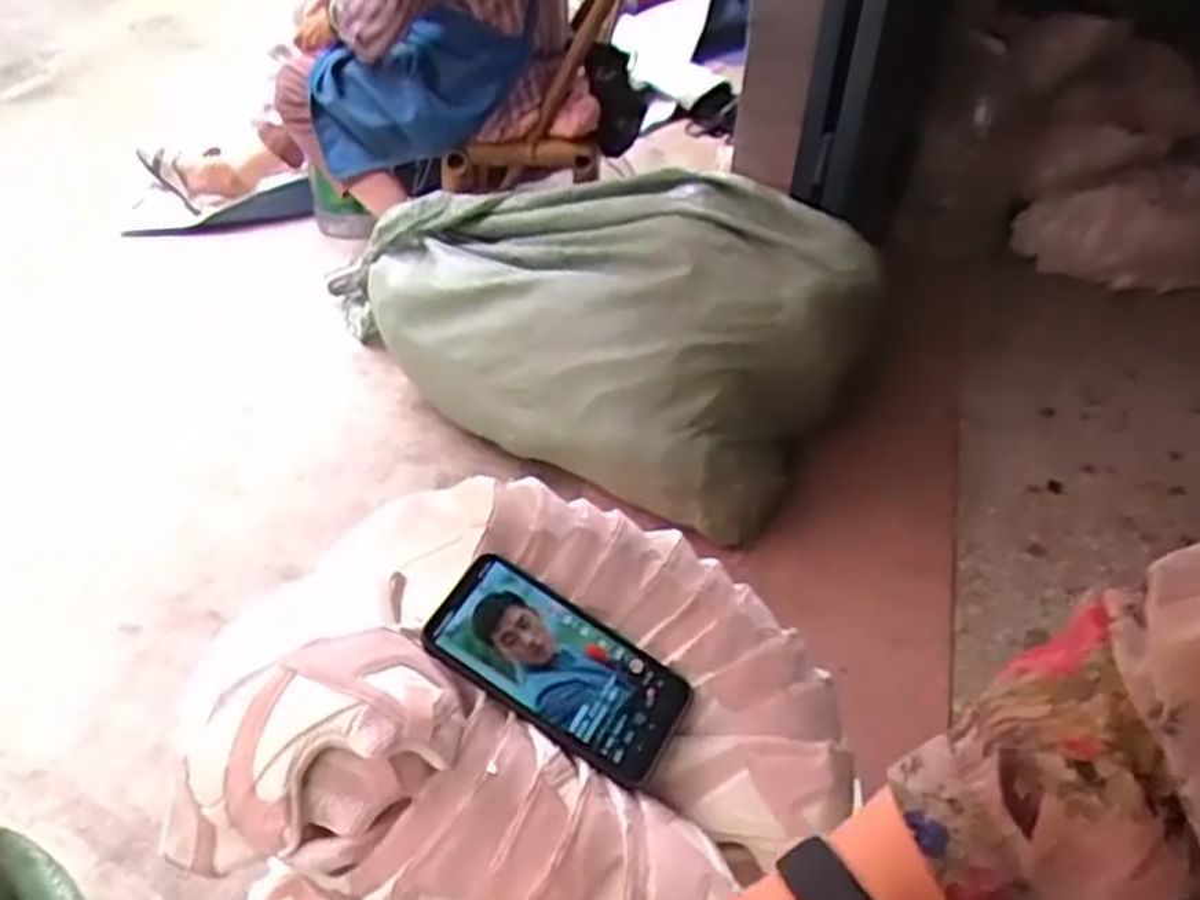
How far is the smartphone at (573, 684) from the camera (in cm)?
59.0
